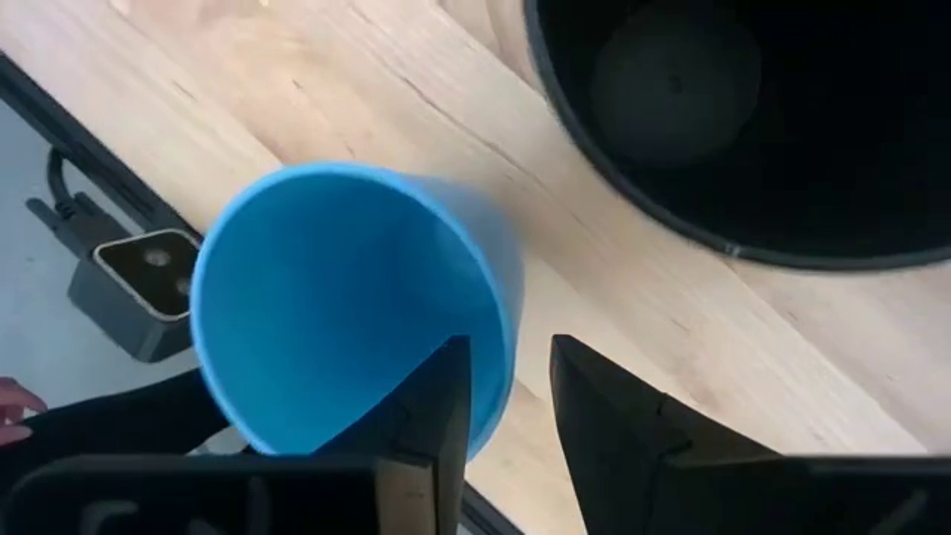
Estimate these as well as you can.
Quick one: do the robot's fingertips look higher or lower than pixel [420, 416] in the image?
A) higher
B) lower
A) higher
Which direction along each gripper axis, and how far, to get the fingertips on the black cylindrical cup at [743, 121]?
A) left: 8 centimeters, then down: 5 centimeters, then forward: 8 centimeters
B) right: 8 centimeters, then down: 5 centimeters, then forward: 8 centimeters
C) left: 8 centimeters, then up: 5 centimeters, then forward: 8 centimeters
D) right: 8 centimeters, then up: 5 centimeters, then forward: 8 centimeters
D) right: 8 centimeters, then up: 5 centimeters, then forward: 8 centimeters
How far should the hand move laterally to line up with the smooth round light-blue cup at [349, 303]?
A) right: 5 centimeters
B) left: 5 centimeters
B) left: 5 centimeters
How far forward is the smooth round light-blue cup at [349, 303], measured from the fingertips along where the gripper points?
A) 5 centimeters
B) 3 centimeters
A) 5 centimeters
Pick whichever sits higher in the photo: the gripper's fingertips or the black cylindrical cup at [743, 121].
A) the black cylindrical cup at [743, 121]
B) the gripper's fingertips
A) the black cylindrical cup at [743, 121]
